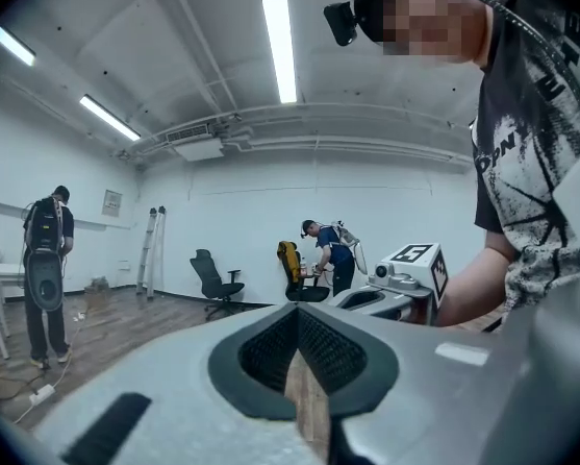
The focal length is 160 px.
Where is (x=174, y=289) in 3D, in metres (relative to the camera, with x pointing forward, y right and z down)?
(3.137, -2.734, 1.357)

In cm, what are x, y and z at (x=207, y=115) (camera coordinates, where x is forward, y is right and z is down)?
(245.2, -162.8, -230.2)

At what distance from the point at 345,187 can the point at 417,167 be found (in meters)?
1.930

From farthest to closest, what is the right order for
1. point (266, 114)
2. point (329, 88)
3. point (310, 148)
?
point (310, 148), point (266, 114), point (329, 88)

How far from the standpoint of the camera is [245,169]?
3.199 m

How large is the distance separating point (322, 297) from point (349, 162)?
271.5 centimetres

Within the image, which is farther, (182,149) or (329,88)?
(182,149)

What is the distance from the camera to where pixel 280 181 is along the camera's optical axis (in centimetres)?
312.1

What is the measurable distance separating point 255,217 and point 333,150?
2.189 metres

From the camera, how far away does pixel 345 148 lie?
117.61 inches

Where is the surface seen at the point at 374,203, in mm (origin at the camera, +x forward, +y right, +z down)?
(2952, 1722, -582)

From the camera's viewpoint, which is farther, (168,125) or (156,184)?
(156,184)

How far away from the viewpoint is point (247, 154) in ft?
10.578

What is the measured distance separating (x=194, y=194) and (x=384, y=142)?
14.312 ft

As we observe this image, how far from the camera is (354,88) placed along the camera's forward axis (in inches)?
81.28

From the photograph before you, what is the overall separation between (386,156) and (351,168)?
0.945 meters

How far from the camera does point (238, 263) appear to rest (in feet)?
10.082

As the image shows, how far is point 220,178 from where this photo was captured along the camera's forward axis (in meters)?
3.229

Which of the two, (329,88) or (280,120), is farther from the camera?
(280,120)

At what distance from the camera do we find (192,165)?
332.7 centimetres

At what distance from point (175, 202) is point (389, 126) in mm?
5260

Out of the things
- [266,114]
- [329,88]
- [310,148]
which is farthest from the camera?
[310,148]

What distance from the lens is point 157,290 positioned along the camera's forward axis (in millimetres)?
3175
